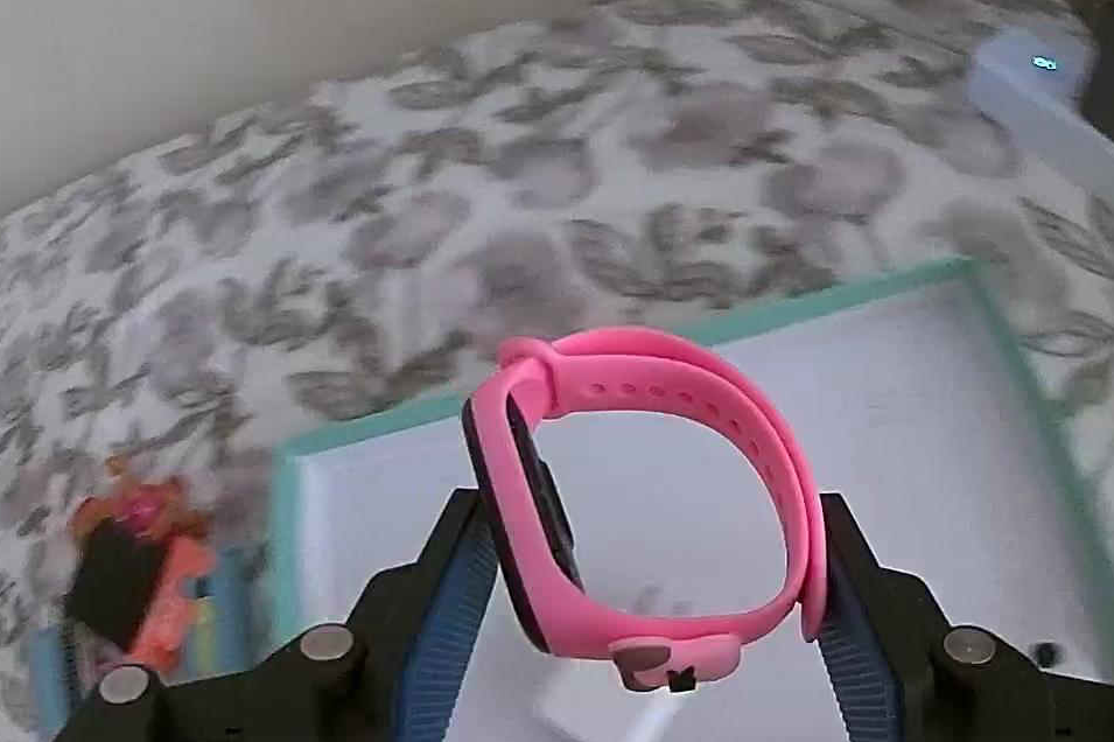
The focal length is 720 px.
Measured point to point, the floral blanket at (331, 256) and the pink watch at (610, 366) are 29 centimetres apart.
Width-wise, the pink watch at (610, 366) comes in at 5 centimetres.
